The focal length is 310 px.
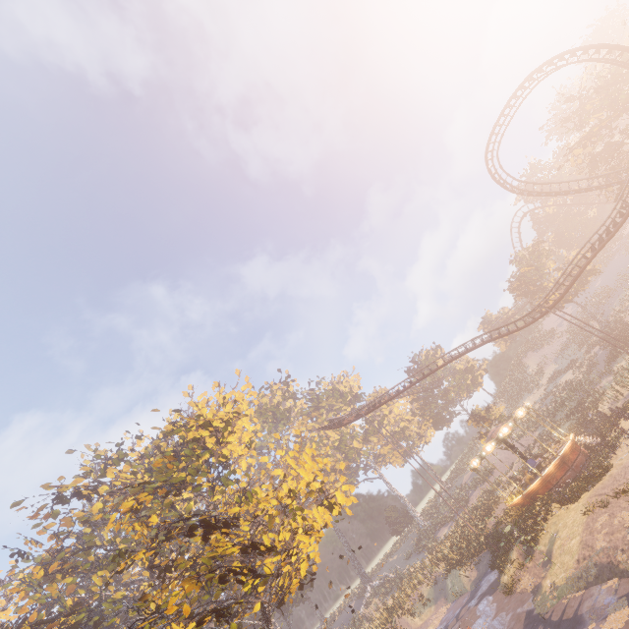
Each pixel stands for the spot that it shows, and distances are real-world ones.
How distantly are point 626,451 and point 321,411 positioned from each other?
49247 mm

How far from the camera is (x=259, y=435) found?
74.6ft

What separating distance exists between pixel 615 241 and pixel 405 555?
81905 mm

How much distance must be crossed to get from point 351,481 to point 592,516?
49.7m

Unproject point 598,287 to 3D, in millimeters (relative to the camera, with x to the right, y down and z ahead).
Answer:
(54488, -5194, 60438)

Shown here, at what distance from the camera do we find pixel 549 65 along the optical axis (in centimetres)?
2888

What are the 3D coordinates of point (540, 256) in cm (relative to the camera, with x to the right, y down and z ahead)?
(3346, -868, 4666)

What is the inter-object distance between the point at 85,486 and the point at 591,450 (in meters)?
43.0

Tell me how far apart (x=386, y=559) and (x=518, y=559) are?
4994cm

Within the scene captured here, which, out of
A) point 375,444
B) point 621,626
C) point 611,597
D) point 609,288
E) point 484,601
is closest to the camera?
point 621,626

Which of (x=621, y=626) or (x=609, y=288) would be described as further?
(x=609, y=288)

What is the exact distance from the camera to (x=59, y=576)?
20.8m

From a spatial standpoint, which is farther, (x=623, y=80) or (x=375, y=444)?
(x=375, y=444)

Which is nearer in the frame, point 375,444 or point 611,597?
point 611,597

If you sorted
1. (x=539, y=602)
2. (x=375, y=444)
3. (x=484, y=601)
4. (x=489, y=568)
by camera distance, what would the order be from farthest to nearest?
1. (x=375, y=444)
2. (x=489, y=568)
3. (x=484, y=601)
4. (x=539, y=602)

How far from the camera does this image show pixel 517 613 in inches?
607

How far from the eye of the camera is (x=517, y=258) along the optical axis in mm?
49250

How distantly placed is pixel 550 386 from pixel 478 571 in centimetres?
3633

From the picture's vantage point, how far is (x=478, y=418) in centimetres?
4294

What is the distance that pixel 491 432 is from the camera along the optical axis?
1087 inches

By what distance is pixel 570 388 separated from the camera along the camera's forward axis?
132 ft

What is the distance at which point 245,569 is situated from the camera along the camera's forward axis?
14289 millimetres

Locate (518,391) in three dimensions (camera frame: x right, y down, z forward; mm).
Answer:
(40264, 15232, 62094)
